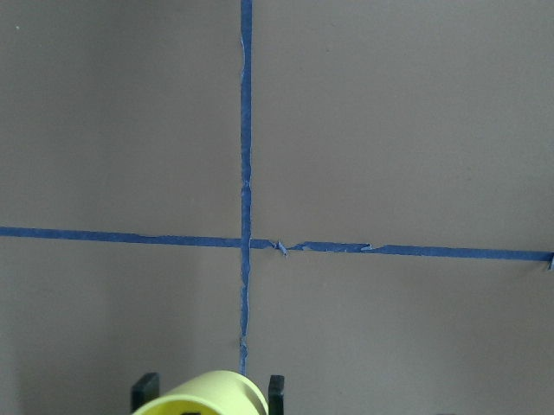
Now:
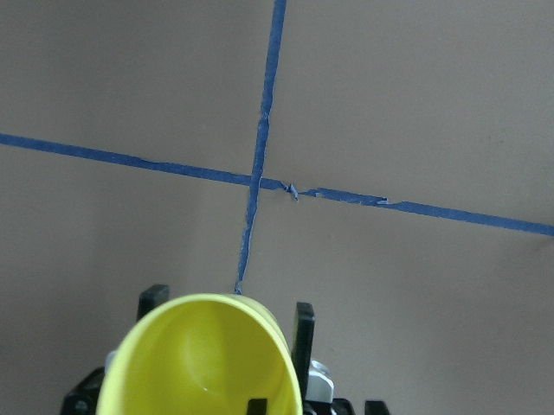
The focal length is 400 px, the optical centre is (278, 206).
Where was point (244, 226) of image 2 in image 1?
[241, 285]
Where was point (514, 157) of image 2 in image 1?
[484, 192]
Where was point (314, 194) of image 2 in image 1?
[301, 248]
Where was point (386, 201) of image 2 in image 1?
[369, 246]
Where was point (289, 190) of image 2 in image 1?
[278, 247]
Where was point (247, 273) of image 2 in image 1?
[249, 328]
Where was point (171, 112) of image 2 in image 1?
[162, 191]
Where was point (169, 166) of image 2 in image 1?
[165, 238]
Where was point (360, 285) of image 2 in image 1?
[357, 328]
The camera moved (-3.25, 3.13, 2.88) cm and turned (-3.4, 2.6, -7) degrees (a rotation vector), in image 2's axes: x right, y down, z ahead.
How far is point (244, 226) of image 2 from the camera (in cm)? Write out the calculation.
In image 1: (241, 285)
Lens distortion: small
Without the rotation = (241, 285) rotated by (3.4, -2.6, 7) degrees = (215, 255)
Shift in x = 215 − 244 = -29 px
Pixels from centre = 215 − 278 = -63 px
Depth = (focal length × move right − pixels from centre × move ahead) / shift = (400 × (-3.25) − (-63) × 2.88) / (-29) = (-1300 − (-181.44)) / (-29) = -1118.56 / (-29) = 38.6 cm
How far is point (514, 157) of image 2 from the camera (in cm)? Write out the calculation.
In image 1: (484, 192)
Lens distortion: small
Without the rotation = (484, 192) rotated by (3.4, -2.6, 7) degrees = (464, 192)
Shift in x = 464 − 514 = -50 px
Pixels from centre = 464 − 278 = 186 px
Depth = (focal length × move right − pixels from centre × move ahead) / shift = (400 × (-3.25) − 186 × 2.88) / (-50) = (-1300 − 535.68) / (-50) = -1835.68 / (-50) = 36.7 cm
